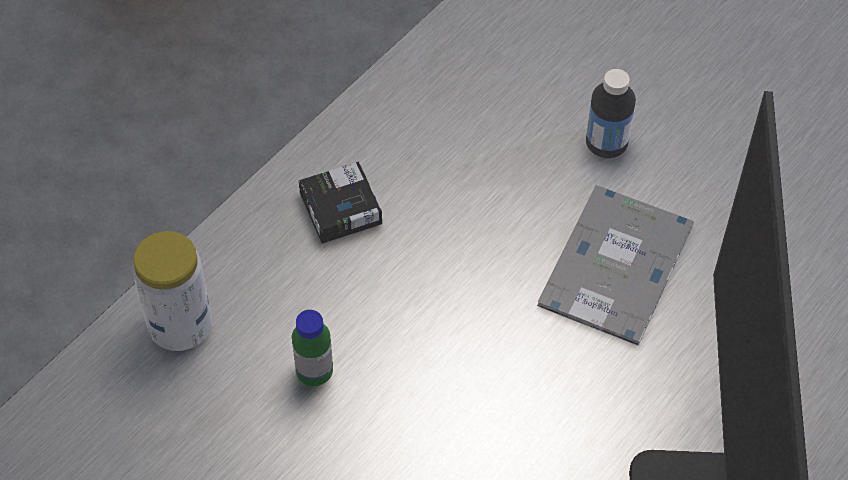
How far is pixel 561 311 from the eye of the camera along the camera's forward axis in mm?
1932

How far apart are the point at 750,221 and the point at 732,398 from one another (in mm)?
186

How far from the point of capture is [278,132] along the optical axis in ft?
9.921

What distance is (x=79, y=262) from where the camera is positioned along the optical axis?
2.864m

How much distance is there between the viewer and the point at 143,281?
5.904ft

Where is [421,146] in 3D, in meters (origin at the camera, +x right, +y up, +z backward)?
(-0.003, 0.118, -2.077)

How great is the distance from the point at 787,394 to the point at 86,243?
5.776 ft

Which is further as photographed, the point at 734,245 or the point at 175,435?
the point at 175,435

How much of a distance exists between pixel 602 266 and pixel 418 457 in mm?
330

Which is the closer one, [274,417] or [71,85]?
[274,417]

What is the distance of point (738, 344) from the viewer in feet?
5.322

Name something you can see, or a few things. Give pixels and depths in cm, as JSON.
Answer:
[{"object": "book", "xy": [616, 264], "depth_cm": 196.8}, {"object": "bottle", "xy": [312, 349], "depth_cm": 182.0}]

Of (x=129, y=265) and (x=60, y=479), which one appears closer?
(x=60, y=479)

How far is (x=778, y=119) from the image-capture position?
2103mm

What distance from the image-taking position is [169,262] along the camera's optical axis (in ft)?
5.915

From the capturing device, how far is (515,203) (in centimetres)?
202.9

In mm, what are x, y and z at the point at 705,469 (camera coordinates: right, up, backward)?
(310, -253, -1818)

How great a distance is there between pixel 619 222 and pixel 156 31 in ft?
4.687
